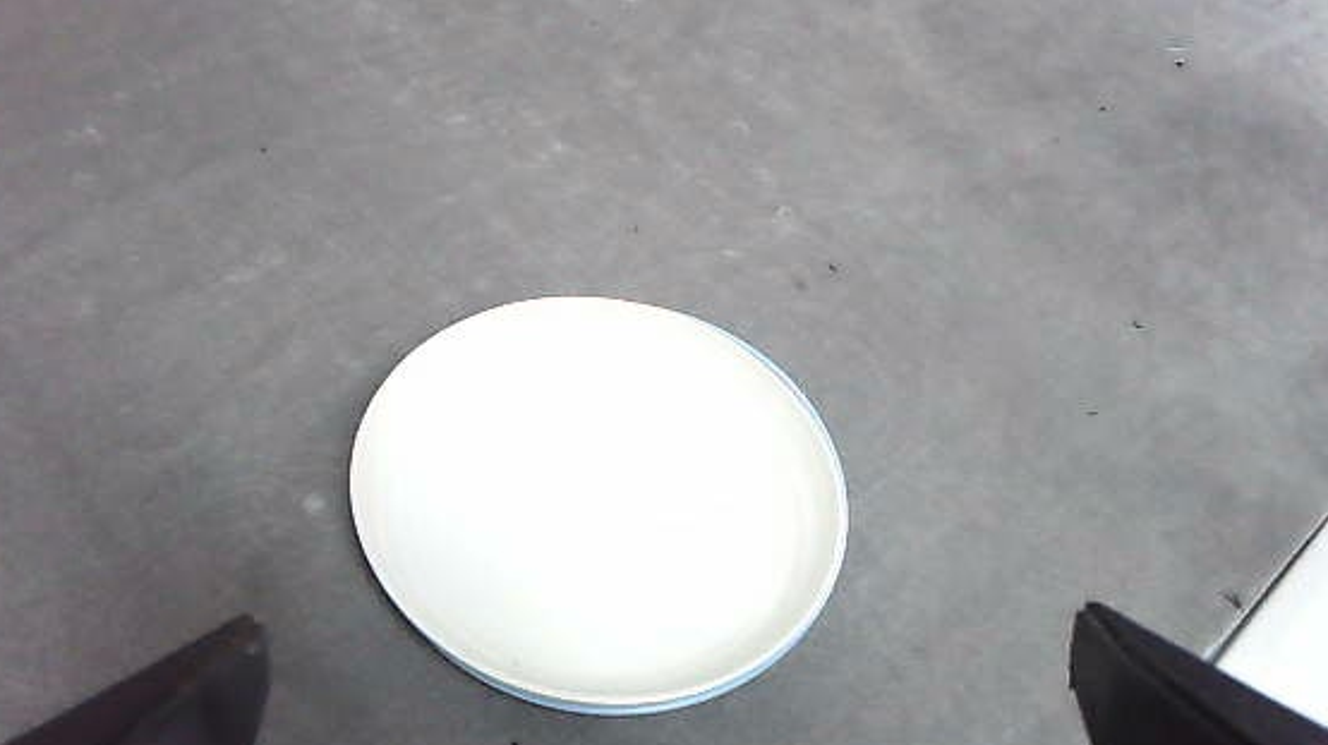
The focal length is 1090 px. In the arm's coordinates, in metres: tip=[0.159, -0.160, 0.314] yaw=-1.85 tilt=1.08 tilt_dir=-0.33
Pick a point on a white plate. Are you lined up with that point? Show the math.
White plate: pixel (600, 504)
Spot straight below the gripper: below the image
Gap right in the image ~ -0.008 m
Gap up in the image ~ 0.215 m
Image right, in the arm's axes = (cos(yaw), sin(yaw)) = (cos(-1.85), sin(-1.85)) = (-0.276, -0.961)
Image up, in the arm's axes = (-sin(yaw), cos(yaw)) = (0.961, -0.276)
Move = gap right * image right + gap up * image up = -0.008 * (-0.276, -0.961) + 0.215 * (0.961, -0.276) = (0.209, -0.052) m
Target = tip + move = (0.159, -0.160) + (0.209, -0.052) = (0.368, -0.212) m
Length of the move = sqrt(0.209**2 + (-0.052)**2) = 0.215 m
Lined up (within 0.02 m)? 0.215 >= 0.02, so no
